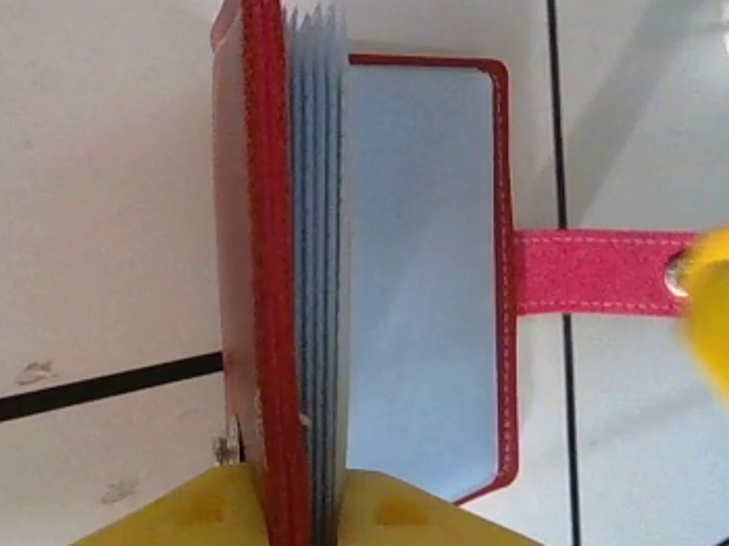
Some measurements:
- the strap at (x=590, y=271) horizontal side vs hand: right
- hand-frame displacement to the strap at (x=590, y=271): right 7.2 cm, down 2.5 cm, forward 9.9 cm
